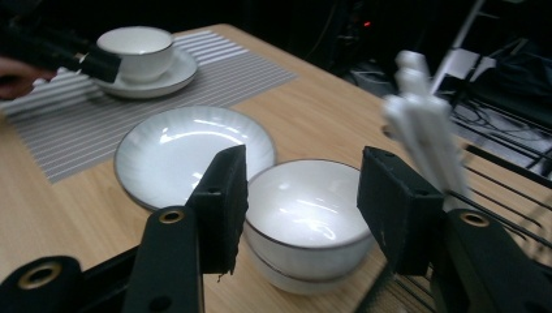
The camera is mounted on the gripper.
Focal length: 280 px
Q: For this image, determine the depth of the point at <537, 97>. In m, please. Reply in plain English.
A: The range from the camera to the point at <537, 97> is 1.037 m.
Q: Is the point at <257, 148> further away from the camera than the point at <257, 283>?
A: Yes
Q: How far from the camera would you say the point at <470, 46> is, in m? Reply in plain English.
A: From the viewpoint of this photo, the point at <470, 46> is 1.547 m away.
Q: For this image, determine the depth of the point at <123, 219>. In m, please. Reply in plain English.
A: The camera sees the point at <123, 219> at a depth of 0.298 m.
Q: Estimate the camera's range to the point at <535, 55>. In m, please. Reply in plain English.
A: From the viewpoint of this photo, the point at <535, 55> is 0.997 m away.
